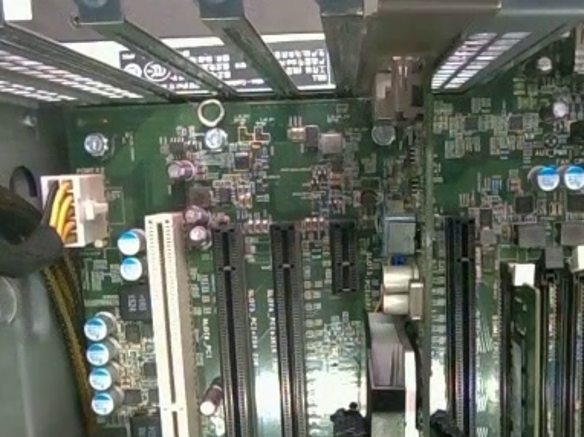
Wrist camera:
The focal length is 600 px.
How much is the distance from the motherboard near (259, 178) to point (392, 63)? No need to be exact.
0.08 m
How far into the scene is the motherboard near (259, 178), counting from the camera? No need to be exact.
0.22 m
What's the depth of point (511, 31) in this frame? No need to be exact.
0.11 m
